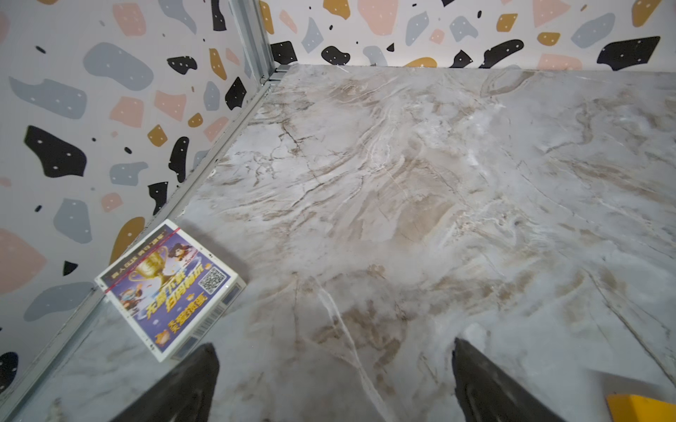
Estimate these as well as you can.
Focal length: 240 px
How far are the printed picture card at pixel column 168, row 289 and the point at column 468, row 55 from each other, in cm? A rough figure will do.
approximately 45 cm
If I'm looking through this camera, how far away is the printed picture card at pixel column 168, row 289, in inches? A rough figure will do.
approximately 6 in
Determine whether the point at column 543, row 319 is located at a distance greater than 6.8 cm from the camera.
yes
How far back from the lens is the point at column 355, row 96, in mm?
approximately 328 mm
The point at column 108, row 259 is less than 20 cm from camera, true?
no
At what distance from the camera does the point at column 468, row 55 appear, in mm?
approximately 346 mm
